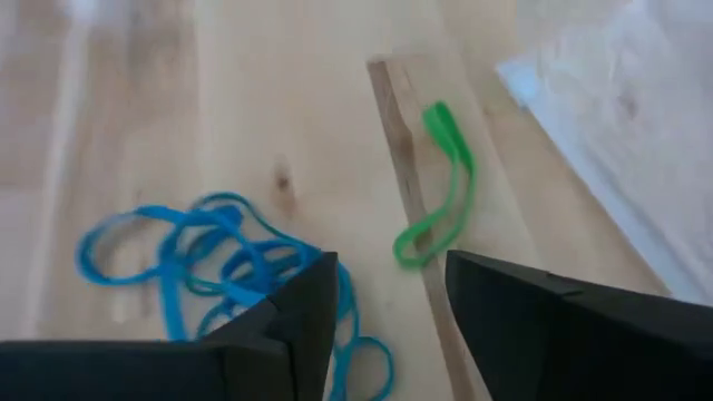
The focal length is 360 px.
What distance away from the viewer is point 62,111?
20.4 cm

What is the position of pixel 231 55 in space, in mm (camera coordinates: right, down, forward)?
(-70, -81, 198)

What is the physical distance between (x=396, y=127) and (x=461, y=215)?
0.050 meters

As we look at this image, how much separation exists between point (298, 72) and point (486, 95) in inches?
3.68

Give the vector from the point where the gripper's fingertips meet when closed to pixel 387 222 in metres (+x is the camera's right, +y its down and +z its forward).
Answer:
(0.001, -0.011, 0.041)

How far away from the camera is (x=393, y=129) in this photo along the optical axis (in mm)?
164

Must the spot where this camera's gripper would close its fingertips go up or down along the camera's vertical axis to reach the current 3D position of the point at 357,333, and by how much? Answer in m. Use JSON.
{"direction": "down", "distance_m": 0.031}

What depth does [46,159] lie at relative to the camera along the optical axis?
19.3 cm

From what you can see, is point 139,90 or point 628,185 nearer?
point 628,185

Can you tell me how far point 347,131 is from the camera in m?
0.168

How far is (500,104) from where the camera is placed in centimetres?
16.0

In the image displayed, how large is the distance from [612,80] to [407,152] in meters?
0.094

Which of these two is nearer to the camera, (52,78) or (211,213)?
(211,213)

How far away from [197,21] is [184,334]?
17.6cm

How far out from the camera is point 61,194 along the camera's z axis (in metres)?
0.183

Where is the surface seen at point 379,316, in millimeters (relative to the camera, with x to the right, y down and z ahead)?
(8, 43, 137)

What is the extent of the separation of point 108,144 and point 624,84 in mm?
251

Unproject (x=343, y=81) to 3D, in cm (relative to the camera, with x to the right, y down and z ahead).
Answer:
(-0.7, -6.0, 17.9)

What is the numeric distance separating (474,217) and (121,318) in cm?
15.5

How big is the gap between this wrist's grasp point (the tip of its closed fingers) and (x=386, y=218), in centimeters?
4.3

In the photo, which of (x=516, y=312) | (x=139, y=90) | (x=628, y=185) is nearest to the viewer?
(x=516, y=312)

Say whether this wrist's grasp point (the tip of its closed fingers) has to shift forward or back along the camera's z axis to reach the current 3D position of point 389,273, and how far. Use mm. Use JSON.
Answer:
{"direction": "forward", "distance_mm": 33}

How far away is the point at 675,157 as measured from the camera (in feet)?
0.458

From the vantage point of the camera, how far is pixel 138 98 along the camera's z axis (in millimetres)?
198

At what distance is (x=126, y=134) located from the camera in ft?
0.625

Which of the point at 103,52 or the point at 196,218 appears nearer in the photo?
the point at 196,218

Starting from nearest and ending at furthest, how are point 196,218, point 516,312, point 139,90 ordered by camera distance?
point 516,312
point 196,218
point 139,90
